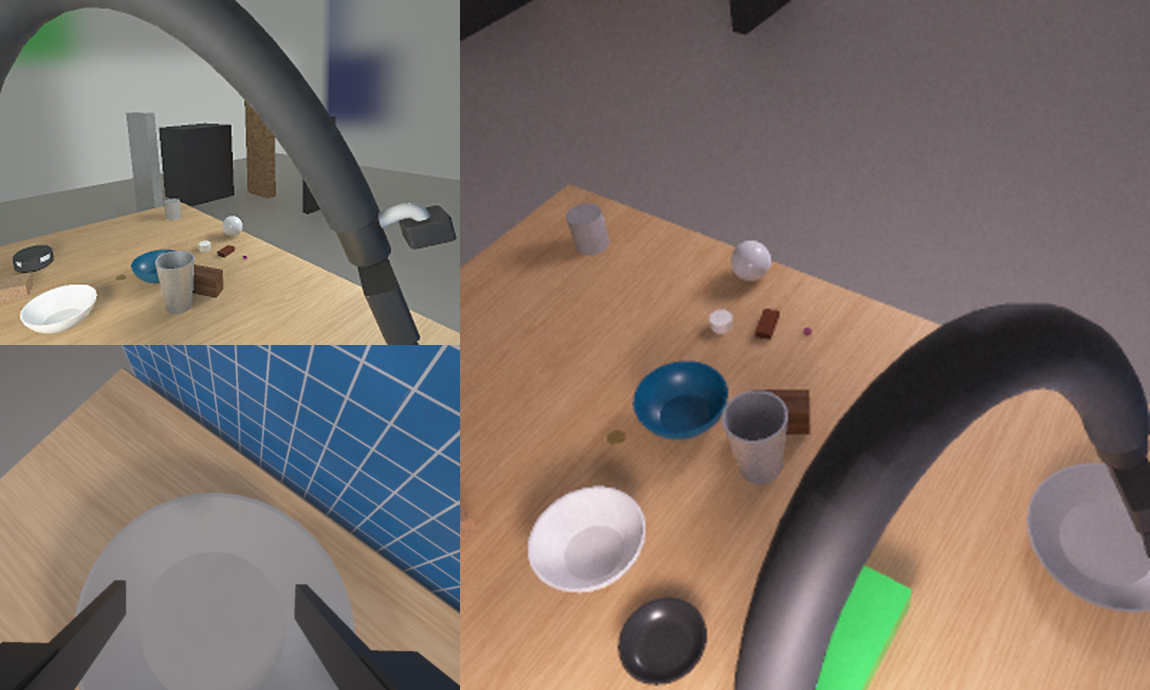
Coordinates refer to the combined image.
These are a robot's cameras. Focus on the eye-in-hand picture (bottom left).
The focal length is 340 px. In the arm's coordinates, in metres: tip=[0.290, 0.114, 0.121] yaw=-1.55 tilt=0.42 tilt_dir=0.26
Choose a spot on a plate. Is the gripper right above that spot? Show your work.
Plate: at (212, 609)
Spot straight below the gripper: (220, 607)
Offset right in the picture: about -0.005 m
Offset up in the picture: about -0.001 m
Picture right, in the arm's axes = (cos(yaw), sin(yaw)) = (cos(-1.55), sin(-1.55)) = (0.021, -1.000)
Picture up, in the arm's axes = (-sin(yaw), cos(yaw)) = (1.000, 0.021)
Move = offset right * picture right + offset up * picture up = -0.005 * (0.021, -1.000) + (-0.001) * (1.000, 0.021) = (-0.001, 0.005) m
Target = tip + move = (0.290, 0.114) + (-0.001, 0.005) = (0.289, 0.119) m
Distance to move = sqrt((-0.001)^2 + 0.005^2) = 0.005 m
Lined up (within 0.02 m)? 0.005 < 0.02, so yes
